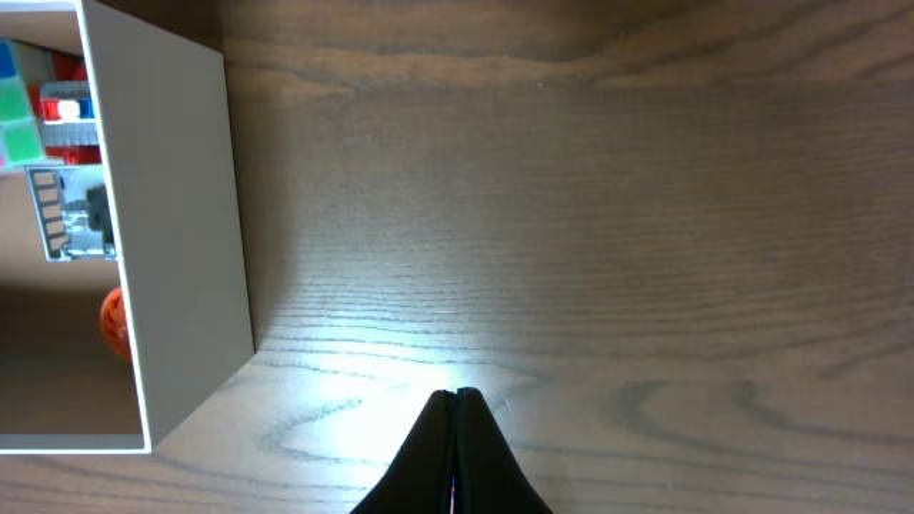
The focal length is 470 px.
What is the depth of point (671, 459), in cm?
30.5
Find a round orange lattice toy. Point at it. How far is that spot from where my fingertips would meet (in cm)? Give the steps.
Where the fingertips would meet: pixel (451, 425), depth ≈ 9.5 cm
Round orange lattice toy: pixel (116, 334), depth ≈ 28.1 cm
Forward = object depth − fingertip depth = 28.1 − 9.5 = 18.6 cm
Right of the fingertips ≈ -20.6 cm
Down from the fingertips ≈ 1.4 cm
Total distance = √(forward² + right² + down²) = √(18.6² + (-20.6)² + 1.4²) = 27.8 cm
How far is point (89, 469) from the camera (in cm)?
32.5
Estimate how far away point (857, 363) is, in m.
0.286
